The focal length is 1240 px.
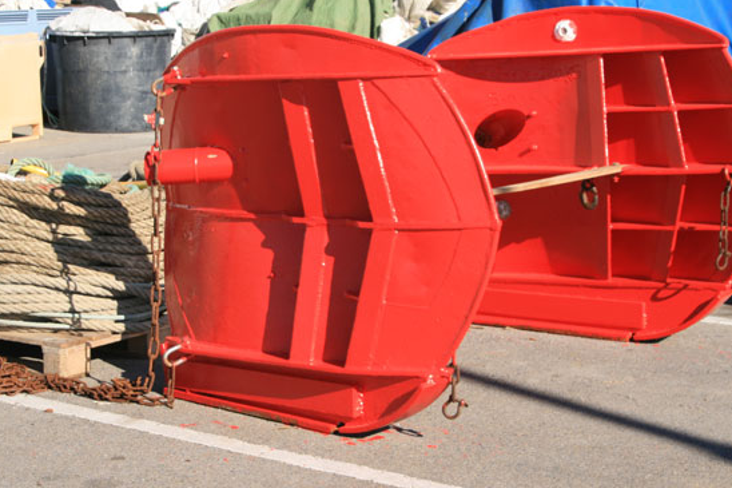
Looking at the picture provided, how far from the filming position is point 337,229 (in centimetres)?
486

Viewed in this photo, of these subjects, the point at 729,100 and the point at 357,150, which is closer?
the point at 357,150

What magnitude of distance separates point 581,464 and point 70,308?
2481 millimetres

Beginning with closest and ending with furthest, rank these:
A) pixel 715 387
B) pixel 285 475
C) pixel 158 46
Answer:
1. pixel 285 475
2. pixel 715 387
3. pixel 158 46

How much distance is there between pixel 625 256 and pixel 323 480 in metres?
2.65

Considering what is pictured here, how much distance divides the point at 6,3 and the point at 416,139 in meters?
11.5

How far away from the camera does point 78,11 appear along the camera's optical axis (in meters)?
14.2

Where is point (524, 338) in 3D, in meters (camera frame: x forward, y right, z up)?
(6.60, 0.84, -0.50)

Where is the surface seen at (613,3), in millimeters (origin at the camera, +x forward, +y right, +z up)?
(9359, 1862, 1808)

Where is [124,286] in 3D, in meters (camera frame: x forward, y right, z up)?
(5.89, -1.15, -0.20)

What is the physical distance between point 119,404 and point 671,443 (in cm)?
234

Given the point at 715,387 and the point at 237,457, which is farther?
the point at 715,387

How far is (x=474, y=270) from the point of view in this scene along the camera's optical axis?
185 inches

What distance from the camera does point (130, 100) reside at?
45.8 feet

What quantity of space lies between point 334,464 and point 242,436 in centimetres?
48

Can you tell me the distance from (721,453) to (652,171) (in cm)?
170

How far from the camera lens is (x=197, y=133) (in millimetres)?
5163

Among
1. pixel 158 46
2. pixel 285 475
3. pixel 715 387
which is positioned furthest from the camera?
pixel 158 46

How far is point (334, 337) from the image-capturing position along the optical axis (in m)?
4.90

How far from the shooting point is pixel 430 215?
4.69m

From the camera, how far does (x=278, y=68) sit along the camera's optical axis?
481cm

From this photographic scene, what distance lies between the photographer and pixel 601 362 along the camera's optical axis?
20.2 ft

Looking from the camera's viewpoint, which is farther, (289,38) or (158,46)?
(158,46)
